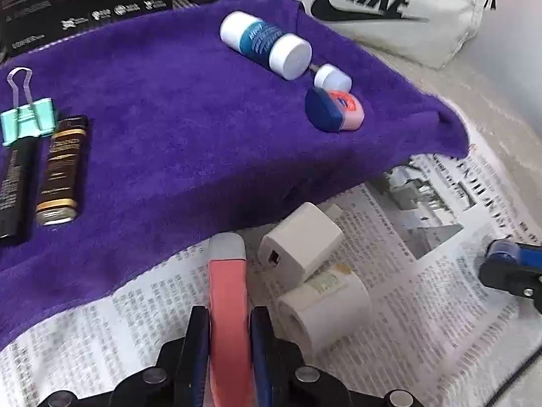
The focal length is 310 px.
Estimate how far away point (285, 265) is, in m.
0.132
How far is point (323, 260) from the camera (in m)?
0.127
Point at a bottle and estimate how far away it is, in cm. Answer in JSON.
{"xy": [266, 44], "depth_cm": 20.3}
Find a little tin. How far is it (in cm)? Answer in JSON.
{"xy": [332, 109], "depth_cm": 17.9}
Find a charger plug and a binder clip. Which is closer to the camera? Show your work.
Charger plug: pixel (301, 246), depth ≈ 12.6 cm
Binder clip: pixel (23, 126), depth ≈ 17.1 cm
Depths: 12.6 < 17.1
Answer: charger plug
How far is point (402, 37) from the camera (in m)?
0.262
